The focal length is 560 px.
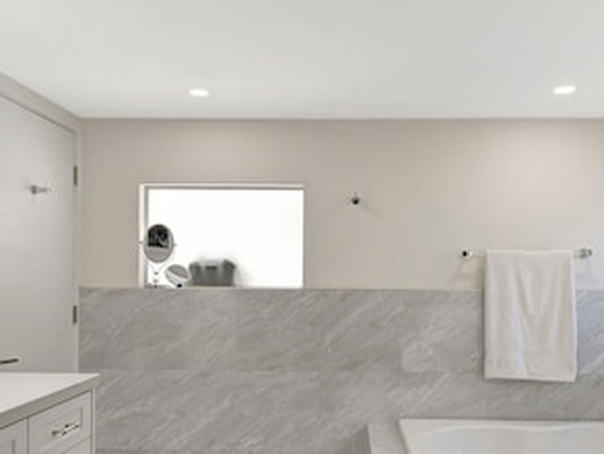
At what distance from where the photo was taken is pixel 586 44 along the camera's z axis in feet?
7.11

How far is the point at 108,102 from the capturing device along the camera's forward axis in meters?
3.00

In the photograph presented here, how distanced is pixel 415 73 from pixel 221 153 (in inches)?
48.2

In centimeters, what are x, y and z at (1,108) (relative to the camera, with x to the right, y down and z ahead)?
(-134, -51, 263)

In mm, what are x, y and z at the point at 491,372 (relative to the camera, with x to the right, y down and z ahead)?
(1016, 784, 2844)

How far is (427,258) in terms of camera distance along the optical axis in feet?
10.0

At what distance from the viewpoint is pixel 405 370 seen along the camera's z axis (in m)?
2.93

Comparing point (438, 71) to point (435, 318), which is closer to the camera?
point (438, 71)

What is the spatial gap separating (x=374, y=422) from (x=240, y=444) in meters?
0.75

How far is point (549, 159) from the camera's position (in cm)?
308

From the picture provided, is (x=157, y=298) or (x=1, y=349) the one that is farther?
(x=157, y=298)

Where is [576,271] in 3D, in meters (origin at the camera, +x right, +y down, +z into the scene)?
(1.51, 0.26, 2.98)

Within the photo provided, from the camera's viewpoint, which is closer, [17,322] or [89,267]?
[17,322]

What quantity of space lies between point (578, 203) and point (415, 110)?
41.0 inches

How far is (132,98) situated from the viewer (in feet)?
9.60

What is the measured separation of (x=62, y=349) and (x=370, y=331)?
165cm

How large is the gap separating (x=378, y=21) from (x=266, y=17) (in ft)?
1.27

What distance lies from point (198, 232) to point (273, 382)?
98 cm

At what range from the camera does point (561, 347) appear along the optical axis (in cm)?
284

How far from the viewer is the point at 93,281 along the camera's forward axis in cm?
317

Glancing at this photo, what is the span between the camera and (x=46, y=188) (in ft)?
9.54
